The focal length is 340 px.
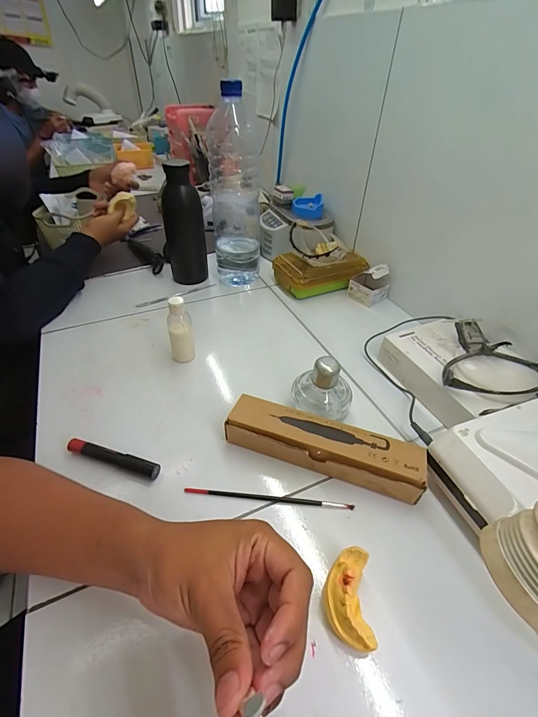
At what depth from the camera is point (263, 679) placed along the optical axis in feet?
0.54

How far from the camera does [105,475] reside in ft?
1.23

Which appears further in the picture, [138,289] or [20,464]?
[138,289]

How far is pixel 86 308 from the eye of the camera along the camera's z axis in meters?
0.60

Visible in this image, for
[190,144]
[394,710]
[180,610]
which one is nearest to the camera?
[180,610]

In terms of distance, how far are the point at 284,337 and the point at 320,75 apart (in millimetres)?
590

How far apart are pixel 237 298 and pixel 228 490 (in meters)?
0.44

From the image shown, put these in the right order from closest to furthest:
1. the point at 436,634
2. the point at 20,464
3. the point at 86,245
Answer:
the point at 436,634 → the point at 20,464 → the point at 86,245

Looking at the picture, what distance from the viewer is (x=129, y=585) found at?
23.3 cm

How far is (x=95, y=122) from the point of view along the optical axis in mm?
1729

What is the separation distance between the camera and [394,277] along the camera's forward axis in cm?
63.3

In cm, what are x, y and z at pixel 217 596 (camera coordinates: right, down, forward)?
(-2.9, 13.7, 19.6)

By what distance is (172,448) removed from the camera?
0.39 m

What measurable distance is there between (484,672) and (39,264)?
2.439ft

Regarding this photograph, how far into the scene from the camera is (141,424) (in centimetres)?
41.6

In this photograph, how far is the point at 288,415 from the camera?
0.39 m

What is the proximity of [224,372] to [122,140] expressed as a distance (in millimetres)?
1035

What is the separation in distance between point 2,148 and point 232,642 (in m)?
0.89

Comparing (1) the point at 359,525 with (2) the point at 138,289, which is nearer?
(1) the point at 359,525

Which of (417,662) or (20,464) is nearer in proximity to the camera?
(417,662)

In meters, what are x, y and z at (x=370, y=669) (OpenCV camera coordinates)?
(0.077, 0.235, 0.257)

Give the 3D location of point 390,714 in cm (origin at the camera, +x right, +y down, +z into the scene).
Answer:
(8.5, 24.9, 23.9)

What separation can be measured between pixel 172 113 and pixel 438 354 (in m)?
1.13
